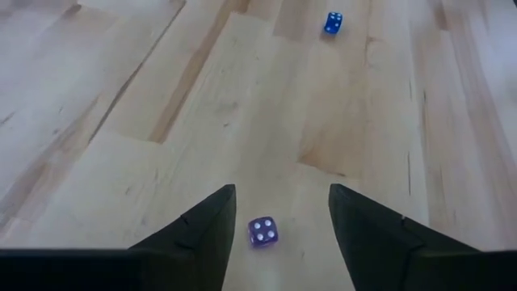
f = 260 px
Query: Advising a photographer using on-camera flash on two matching objects: which risks being underexposed, the small blue die at pixel (334, 18) or the small purple die at pixel (262, 230)?
A. the small blue die
B. the small purple die
Result: A.
Query: If a flash went off at the camera, which object would its light reach last, the small purple die at pixel (262, 230) or the small blue die at pixel (334, 18)?
A. the small purple die
B. the small blue die
Result: B.
